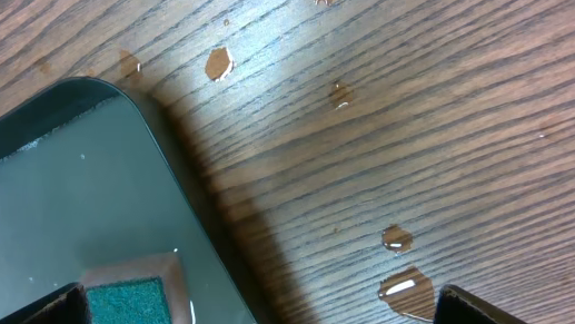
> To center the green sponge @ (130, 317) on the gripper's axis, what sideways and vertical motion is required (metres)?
0.067 metres left, 0.075 metres down.
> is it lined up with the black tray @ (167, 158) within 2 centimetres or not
No.
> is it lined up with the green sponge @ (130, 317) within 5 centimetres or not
No.
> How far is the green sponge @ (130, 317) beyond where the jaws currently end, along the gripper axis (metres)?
0.065 metres.
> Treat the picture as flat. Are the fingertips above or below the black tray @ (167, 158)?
Below.
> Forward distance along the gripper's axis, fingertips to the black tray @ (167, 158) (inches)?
2.8 inches.
